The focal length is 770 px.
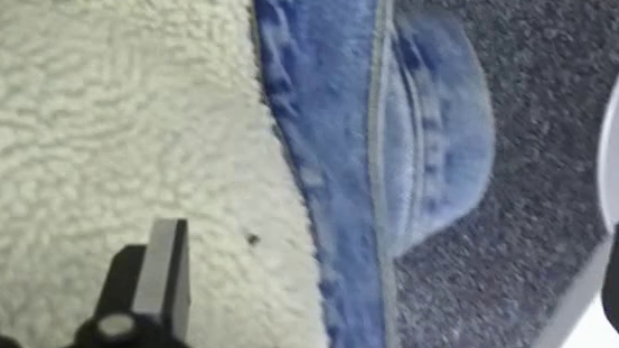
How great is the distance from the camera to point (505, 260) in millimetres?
1151

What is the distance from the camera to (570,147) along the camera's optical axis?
1064 millimetres

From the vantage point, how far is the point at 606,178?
1069 millimetres

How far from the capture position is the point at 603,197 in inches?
42.67

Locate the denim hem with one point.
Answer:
(315,41)

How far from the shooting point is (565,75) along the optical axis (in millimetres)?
1020

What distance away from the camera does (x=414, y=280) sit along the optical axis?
1.180 meters

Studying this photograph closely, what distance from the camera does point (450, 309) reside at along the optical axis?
3.928 ft

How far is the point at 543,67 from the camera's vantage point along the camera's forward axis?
3.340ft

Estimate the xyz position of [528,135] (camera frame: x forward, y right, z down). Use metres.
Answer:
(1.062, 0.292, -0.052)
